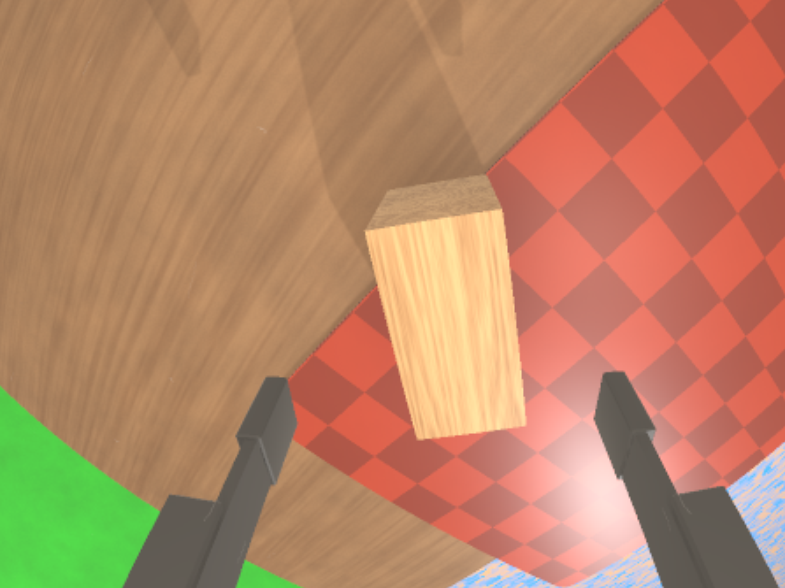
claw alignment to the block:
right 2 millimetres, then up 22 millimetres
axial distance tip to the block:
21 millimetres
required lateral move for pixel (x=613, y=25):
right
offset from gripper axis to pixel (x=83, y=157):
left 181 millimetres, then up 71 millimetres
